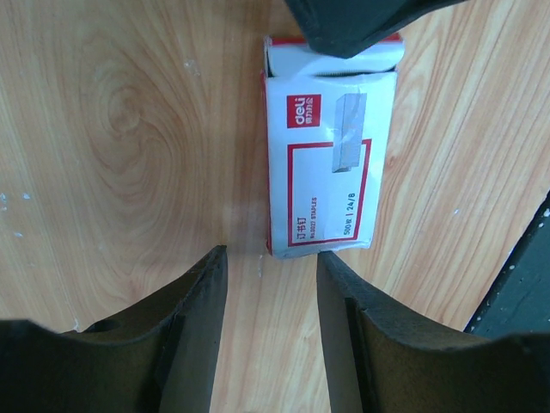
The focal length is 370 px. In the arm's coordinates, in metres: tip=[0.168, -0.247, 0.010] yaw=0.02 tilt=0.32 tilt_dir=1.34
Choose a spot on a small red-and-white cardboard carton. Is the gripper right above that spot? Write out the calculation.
Small red-and-white cardboard carton: pixel (328, 172)
Spot straight below the gripper: (270, 248)
Gap right in the picture ≈ 0.017 m
Gap up in the picture ≈ 0.041 m
Picture right, in the arm's axes = (cos(yaw), sin(yaw)) = (cos(0.02), sin(0.02)) = (1.000, 0.020)
Picture up, in the arm's axes = (-sin(yaw), cos(yaw)) = (-0.020, 1.000)
Move = gap right × picture right + gap up × picture up = 0.017 × (1.000, 0.020) + 0.041 × (-0.020, 1.000) = (0.016, 0.041) m
Goal = tip + move = (0.168, -0.247) + (0.016, 0.041) = (0.184, -0.206) m
Distance to move = √(0.016² + 0.041²) = 0.044 m
Lined up (within 0.02 m)? 0.044 ≥ 0.02, so no
